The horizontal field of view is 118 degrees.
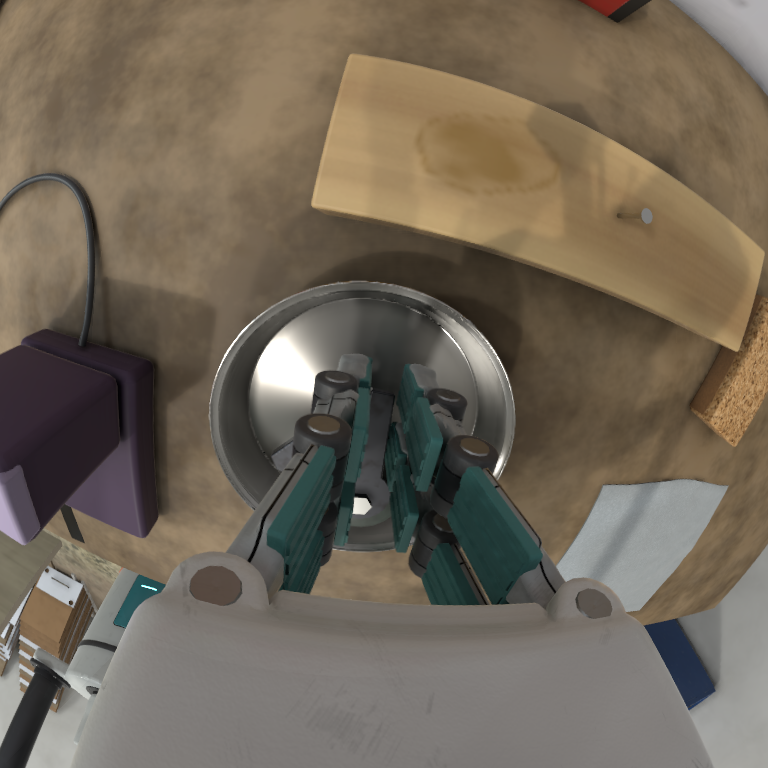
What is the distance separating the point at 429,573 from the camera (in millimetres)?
102

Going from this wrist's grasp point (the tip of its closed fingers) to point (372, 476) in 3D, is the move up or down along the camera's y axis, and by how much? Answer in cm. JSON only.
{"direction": "down", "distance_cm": 2.5}

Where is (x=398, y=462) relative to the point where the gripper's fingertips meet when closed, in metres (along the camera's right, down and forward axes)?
(0.007, 0.012, -0.004)

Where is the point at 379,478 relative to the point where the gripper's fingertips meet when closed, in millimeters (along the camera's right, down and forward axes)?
(0, 26, 26)

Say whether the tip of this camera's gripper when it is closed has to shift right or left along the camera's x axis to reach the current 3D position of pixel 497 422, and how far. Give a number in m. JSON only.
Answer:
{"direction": "right", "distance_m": 0.059}

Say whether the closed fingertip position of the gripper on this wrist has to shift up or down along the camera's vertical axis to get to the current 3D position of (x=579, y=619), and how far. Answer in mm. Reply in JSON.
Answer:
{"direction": "down", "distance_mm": 20}

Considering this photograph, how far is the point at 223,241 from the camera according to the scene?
0.174 m

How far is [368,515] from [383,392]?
0.068m

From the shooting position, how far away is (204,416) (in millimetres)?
212

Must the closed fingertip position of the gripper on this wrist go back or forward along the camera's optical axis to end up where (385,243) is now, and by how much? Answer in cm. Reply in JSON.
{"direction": "forward", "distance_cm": 3.1}

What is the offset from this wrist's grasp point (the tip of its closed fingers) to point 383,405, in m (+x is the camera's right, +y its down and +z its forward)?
(0.002, -0.010, 0.012)

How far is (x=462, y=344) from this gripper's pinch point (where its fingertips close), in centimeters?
6.6

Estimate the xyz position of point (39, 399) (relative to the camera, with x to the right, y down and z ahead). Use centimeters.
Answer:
(-16.0, 0.7, 12.1)

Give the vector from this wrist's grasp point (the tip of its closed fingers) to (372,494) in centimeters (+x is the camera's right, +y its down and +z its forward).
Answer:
(-0.4, 3.5, 2.9)

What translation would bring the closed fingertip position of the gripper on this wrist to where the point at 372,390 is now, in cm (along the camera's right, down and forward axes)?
(-0.3, -1.6, 1.0)

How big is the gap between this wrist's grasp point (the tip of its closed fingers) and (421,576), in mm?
60

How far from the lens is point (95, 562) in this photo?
1518mm

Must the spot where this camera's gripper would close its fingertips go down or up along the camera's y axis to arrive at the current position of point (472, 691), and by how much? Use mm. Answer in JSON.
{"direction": "down", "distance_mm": 19}

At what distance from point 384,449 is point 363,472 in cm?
1.6
